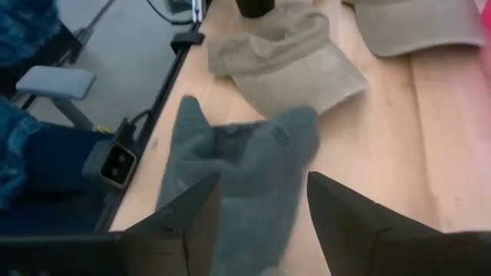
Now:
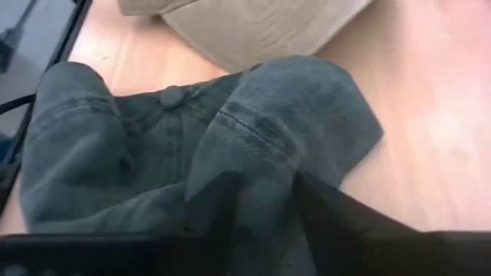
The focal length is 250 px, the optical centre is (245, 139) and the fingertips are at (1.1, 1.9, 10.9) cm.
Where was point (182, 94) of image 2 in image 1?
[238, 128]
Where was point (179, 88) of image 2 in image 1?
[237, 126]
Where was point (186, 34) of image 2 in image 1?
[245, 93]
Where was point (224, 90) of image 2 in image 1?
[261, 128]
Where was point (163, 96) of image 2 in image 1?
[228, 129]
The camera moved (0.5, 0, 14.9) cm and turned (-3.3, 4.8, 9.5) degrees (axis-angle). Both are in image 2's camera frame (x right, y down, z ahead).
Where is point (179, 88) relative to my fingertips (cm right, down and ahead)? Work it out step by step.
In image 1: (237, 126)
Lens distortion: small, but the point shifts too little to triangulate reliably
Depth by eye ≈ 16.4 cm
Right of the camera = (x - centre x) * depth / focal length = (179 - 245) * 16.4 / 250 = -4.3 cm
Down from the camera = (y - centre y) * depth / focal length = (88 - 139) * 16.4 / 250 = -3.3 cm
Offset = (right, down, depth) - fingertips = (-4.3, -3.3, 16.4) - (1.1, 1.9, 10.9) = (-5.4, -5.2, 5.5) cm
Between the fingers? no
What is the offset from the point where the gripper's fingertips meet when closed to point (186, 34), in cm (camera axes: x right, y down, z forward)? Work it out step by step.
In image 1: (245, 93)
Lens distortion: small
With the camera's turn undone = (245, 93) rotated by (3.3, -4.8, -9.5) degrees = (215, 80)
Shift in y = 80 - 34 = 46 px
Pixels from centre = 80 - 139 = -59 px
Depth = (focal length * move down - pixels from centre * move ahead) / shift = (250 * 0 - (-59) * 14.9) / 46 = (0 - (-879.1)) / 46 = 879.1 / 46 = 19.1 cm
Right of the camera = (x - centre x) * depth / focal length = (186 - 245) * 19.1 / 250 = -4.5 cm
Down from the camera = (y - centre y) * depth / focal length = (34 - 139) * 19.1 / 250 = -8.0 cm
Offset = (right, down, depth) - fingertips = (-4.5, -8.0, 19.1) - (1.1, 1.9, 10.9) = (-5.6, -9.9, 8.2) cm
Between the fingers? no
